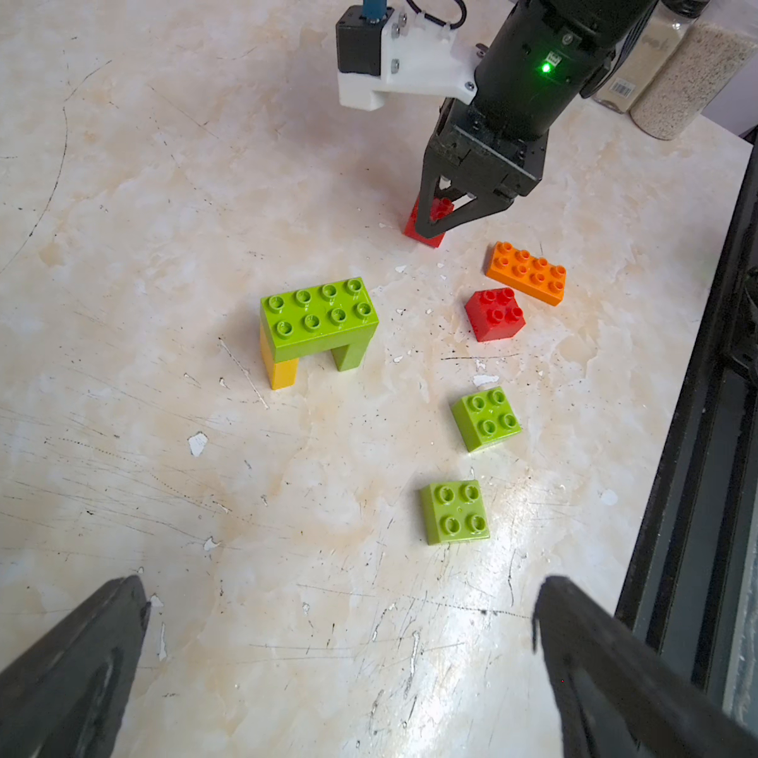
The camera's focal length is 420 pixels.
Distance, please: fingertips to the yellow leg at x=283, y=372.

0.177 meters.

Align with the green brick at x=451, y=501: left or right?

Right.

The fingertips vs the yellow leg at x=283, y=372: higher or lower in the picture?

Lower.

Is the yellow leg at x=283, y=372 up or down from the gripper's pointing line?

Down.

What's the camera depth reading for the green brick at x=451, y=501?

0.246 meters.

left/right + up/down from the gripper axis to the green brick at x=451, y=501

Right: 0.070 meters, then down: 0.090 meters.

